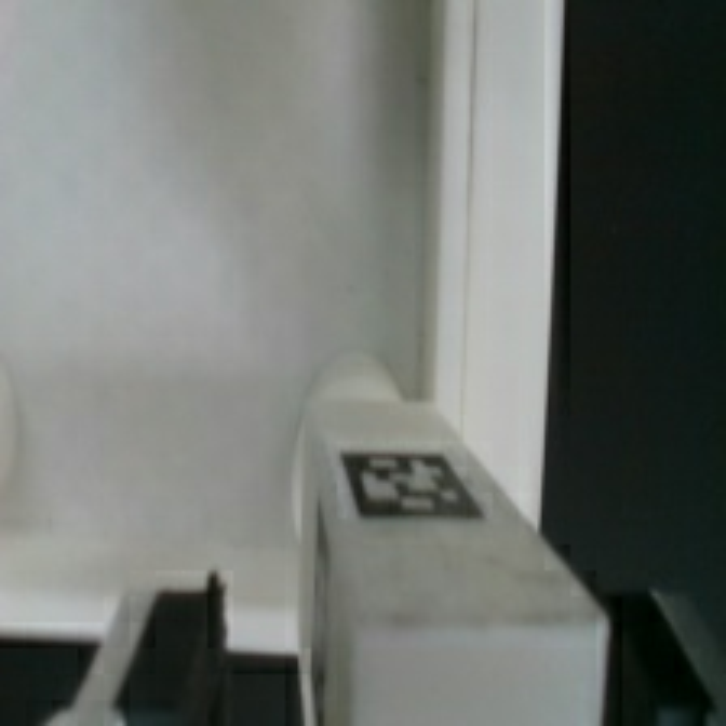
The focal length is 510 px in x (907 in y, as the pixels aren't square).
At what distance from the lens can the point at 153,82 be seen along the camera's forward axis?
0.141 meters

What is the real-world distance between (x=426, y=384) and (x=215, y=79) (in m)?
0.075

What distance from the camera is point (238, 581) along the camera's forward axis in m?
0.139

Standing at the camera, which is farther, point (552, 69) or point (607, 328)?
point (607, 328)

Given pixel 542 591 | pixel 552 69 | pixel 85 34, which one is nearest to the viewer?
pixel 542 591

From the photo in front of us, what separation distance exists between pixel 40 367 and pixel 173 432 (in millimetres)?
38

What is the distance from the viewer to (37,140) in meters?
0.142

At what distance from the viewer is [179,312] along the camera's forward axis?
0.482 ft

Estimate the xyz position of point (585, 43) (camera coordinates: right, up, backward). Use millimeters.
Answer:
(61, 50, -146)

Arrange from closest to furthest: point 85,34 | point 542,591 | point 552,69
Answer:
point 542,591
point 552,69
point 85,34

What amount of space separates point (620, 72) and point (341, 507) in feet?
0.389

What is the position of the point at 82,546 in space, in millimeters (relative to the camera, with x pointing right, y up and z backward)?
(-83, -31, -149)

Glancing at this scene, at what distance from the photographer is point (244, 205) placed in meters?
0.145

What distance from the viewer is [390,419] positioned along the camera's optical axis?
11.3 cm

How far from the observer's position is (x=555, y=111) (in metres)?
0.120

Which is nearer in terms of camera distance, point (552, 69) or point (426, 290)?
point (552, 69)

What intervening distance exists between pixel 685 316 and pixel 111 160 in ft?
0.552

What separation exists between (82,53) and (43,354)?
0.160 ft

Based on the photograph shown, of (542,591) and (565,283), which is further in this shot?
(565,283)

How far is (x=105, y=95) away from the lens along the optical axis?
141 mm

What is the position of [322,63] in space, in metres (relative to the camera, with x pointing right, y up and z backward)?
(-0.013, 0.046, -0.143)

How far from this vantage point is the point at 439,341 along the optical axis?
125 mm
